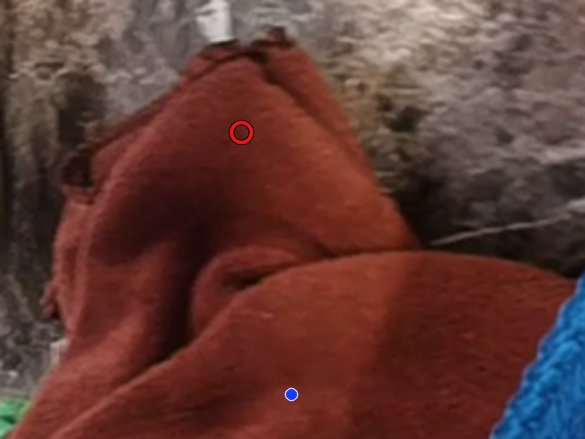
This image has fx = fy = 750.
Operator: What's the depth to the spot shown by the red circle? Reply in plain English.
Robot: About 146 mm.
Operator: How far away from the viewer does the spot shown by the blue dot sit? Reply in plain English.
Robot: I'd say 144 mm.
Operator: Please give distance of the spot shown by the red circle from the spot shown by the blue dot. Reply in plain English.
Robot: They're about 52 mm apart.
